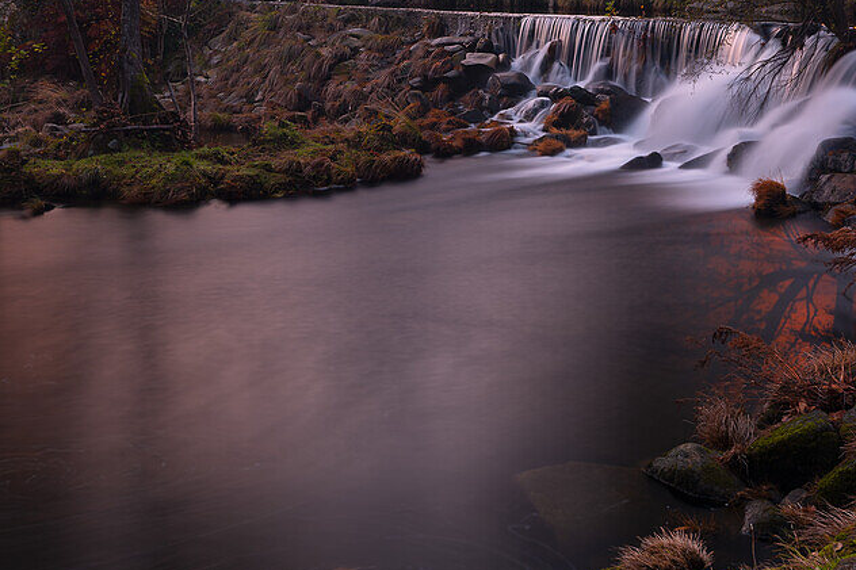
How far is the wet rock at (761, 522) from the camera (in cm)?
591.0
